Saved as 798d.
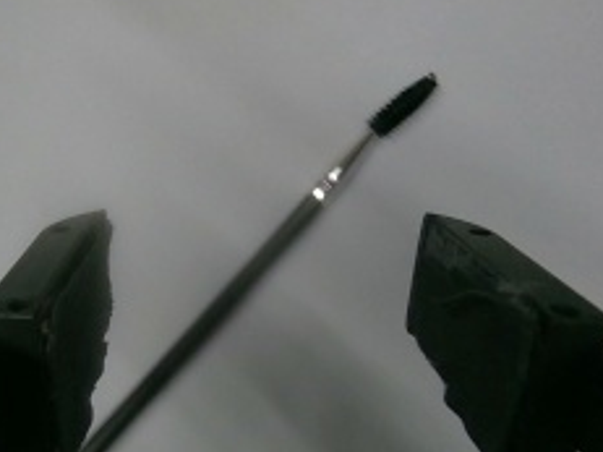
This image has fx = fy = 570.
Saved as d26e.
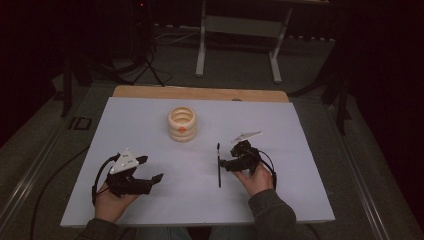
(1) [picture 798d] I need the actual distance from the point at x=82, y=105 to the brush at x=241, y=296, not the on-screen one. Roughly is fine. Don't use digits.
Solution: eighty-eight millimetres
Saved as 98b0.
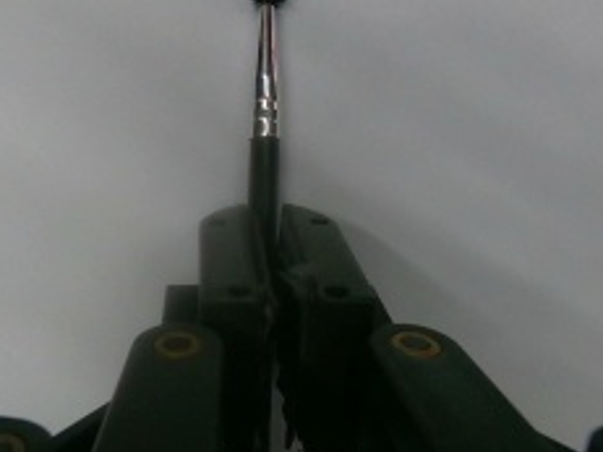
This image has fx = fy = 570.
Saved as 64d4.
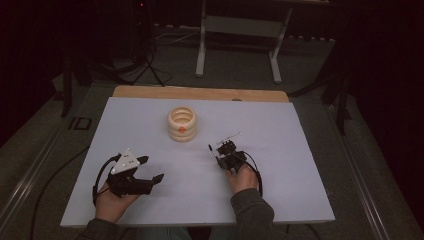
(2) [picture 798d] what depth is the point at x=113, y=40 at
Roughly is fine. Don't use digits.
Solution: one hundred ninety-six millimetres
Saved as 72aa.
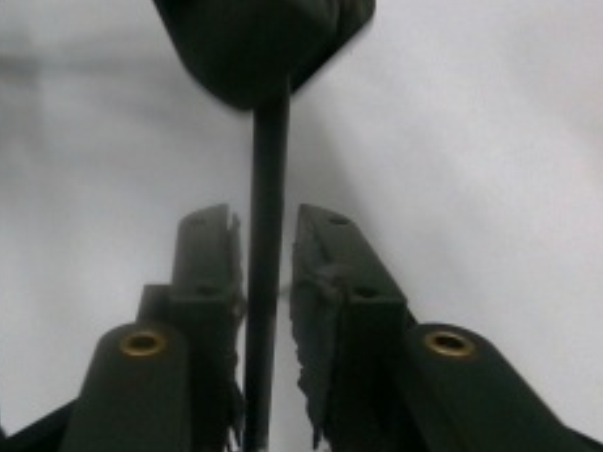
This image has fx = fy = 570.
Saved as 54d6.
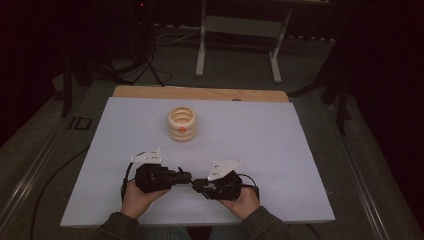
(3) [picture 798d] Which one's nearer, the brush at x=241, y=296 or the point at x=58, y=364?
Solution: the point at x=58, y=364
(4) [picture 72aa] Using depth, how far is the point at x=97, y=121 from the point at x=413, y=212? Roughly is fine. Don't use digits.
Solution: one hundred forty millimetres
